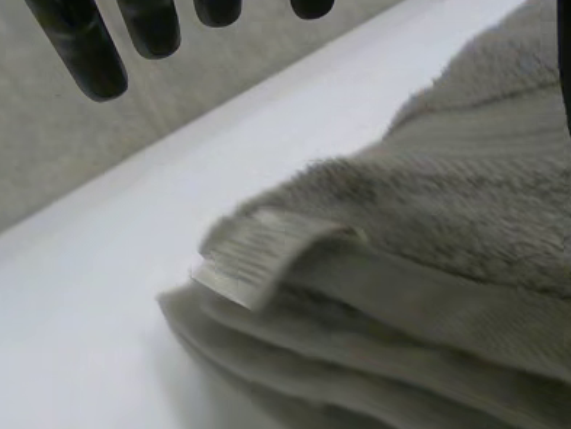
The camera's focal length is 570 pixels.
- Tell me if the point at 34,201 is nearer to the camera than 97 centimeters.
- yes
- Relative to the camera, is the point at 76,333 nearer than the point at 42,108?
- yes
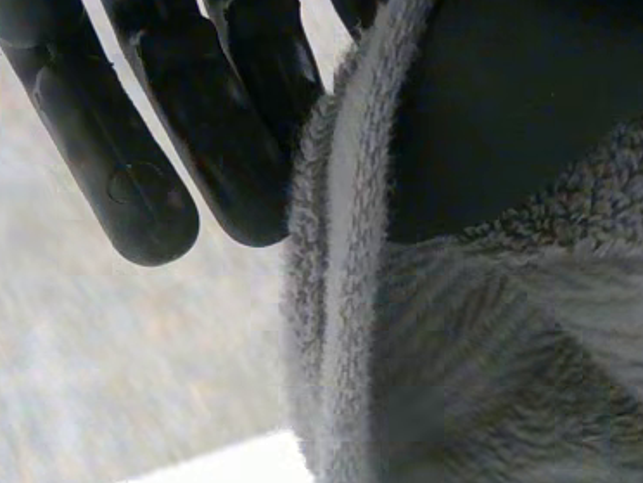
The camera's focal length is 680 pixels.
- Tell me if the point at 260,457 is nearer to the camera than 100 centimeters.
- yes
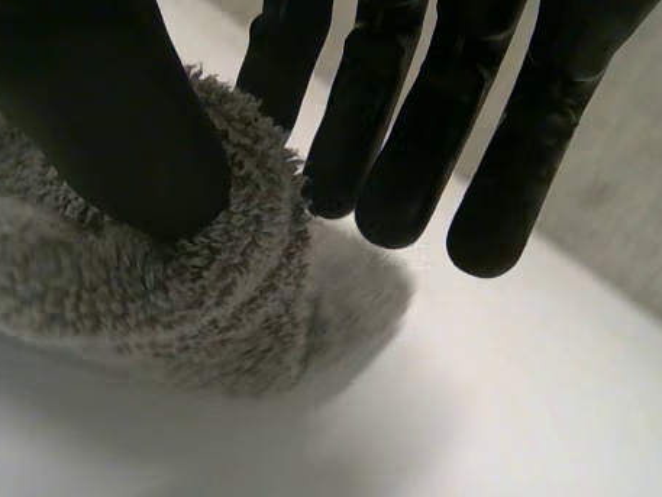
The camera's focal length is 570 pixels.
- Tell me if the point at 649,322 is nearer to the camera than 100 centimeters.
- yes
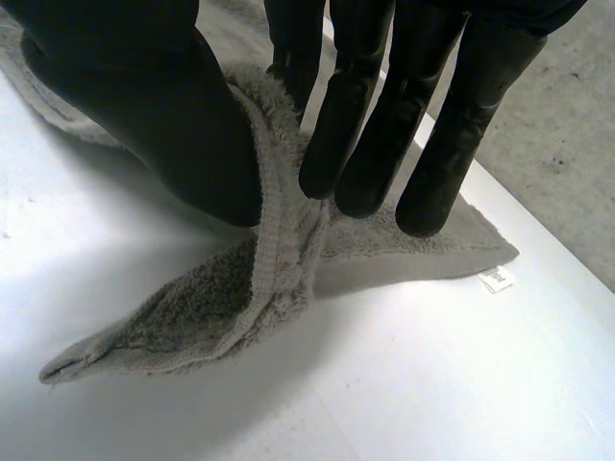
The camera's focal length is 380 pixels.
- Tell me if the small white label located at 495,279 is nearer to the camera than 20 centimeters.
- no
